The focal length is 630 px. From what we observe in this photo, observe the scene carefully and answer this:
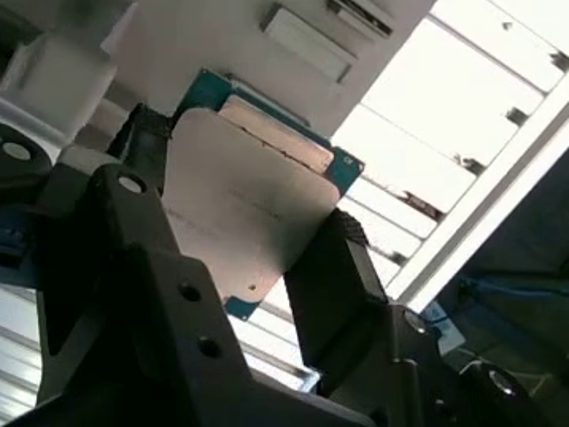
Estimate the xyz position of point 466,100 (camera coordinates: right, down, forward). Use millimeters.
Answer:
(111, -70, 407)

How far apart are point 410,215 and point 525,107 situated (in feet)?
0.317

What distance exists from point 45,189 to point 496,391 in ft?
0.284

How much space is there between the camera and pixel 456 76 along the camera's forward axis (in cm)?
39.9

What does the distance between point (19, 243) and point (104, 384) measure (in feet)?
0.117

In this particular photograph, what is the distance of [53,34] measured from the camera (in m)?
0.222

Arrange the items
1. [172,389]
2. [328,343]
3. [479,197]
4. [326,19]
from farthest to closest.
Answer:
1. [479,197]
2. [326,19]
3. [328,343]
4. [172,389]

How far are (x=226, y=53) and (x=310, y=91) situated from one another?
55 millimetres

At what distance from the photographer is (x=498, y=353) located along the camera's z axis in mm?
1574

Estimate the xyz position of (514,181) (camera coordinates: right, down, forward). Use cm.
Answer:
(14.9, -2.1, 43.5)

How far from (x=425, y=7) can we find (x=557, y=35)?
0.284 feet

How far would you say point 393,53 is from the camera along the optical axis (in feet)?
1.247

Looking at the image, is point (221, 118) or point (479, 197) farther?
point (479, 197)

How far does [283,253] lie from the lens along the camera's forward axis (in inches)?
6.17

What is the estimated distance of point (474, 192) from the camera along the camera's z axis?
435mm

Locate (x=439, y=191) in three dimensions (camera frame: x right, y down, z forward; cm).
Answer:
(10.1, -1.5, 43.2)

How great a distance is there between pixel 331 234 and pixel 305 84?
24.4 centimetres

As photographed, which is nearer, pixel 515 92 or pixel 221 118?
pixel 221 118

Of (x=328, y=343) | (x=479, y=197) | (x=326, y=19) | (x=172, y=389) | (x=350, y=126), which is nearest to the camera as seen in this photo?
(x=172, y=389)

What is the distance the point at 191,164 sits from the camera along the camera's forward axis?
0.143 m

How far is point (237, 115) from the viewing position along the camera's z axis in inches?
5.54

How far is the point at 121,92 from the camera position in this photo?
14.49 inches
